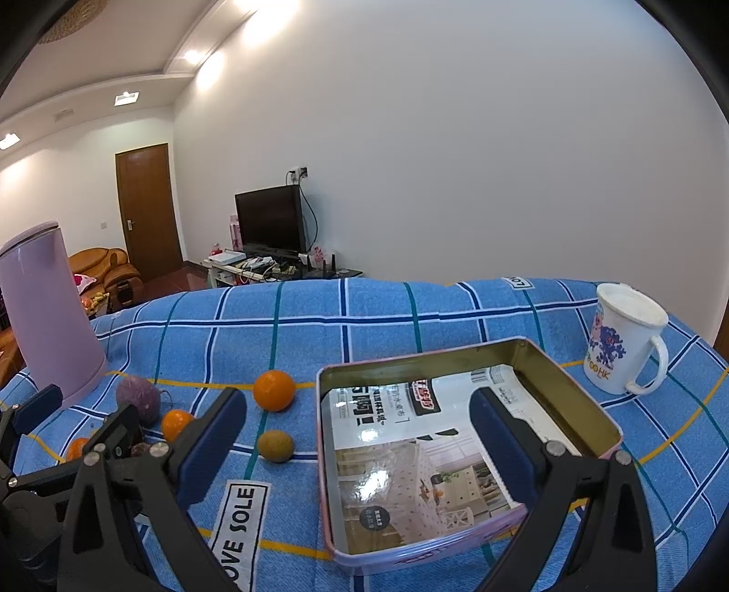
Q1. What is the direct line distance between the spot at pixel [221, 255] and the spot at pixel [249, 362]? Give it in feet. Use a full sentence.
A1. As the crow flies, the spot at pixel [221, 255] to the spot at pixel [249, 362] is 7.4 ft.

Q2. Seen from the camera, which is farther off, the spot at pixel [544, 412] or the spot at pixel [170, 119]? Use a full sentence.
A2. Given the spot at pixel [544, 412] and the spot at pixel [170, 119], the farther one from the lens is the spot at pixel [170, 119].

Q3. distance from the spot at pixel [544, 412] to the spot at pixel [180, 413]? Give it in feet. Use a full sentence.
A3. The segment joining the spot at pixel [544, 412] and the spot at pixel [180, 413] has a length of 1.0 ft.

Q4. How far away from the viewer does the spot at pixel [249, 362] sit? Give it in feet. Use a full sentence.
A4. The spot at pixel [249, 362] lies at roughly 0.9 ft from the camera.

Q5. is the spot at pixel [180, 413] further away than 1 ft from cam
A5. No

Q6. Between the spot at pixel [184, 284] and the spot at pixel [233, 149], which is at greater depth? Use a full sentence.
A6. Of the spot at pixel [184, 284] and the spot at pixel [233, 149], the more remote from the camera is the spot at pixel [184, 284].

